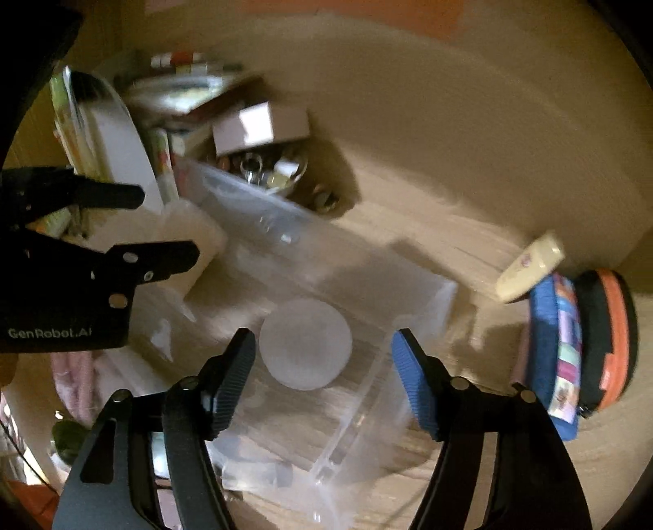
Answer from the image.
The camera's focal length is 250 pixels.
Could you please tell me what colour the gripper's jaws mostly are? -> Mostly black
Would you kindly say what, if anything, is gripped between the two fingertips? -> Nothing appears to be gripped between the fingertips.
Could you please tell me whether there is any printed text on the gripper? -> Yes, there is printed text on the gripper.
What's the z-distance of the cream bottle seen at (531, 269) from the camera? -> The cream bottle seen at (531, 269) sits 19.6 cm from the camera.
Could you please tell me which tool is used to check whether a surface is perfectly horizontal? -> A spirit level
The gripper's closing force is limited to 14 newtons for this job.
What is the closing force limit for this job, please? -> 14 newtons
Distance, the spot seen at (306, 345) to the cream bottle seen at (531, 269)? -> The actual distance between the spot seen at (306, 345) and the cream bottle seen at (531, 269) is close to 23.6 cm.
